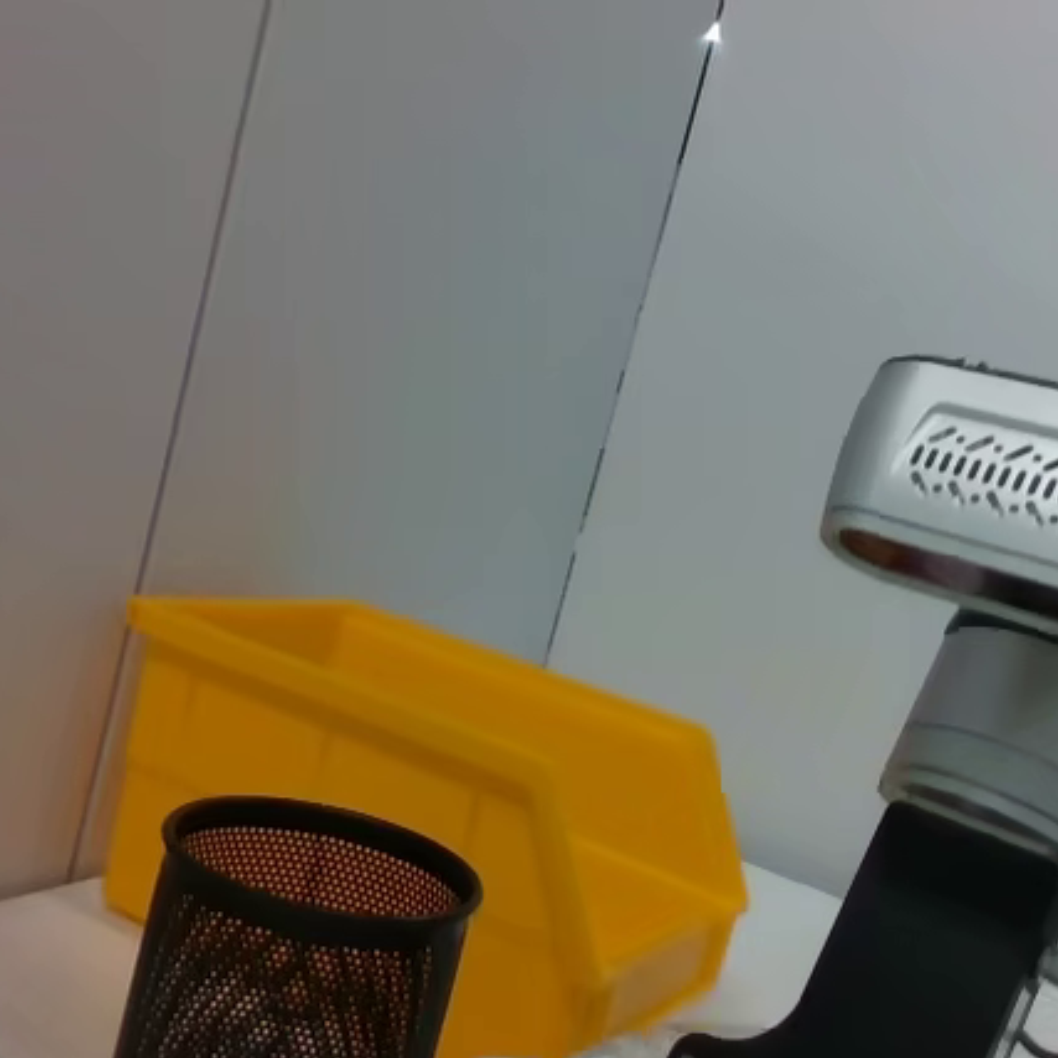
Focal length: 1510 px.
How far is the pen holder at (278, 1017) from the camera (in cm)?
36.5
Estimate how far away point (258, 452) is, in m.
0.623
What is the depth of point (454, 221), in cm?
71.0
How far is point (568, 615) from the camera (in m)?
0.958
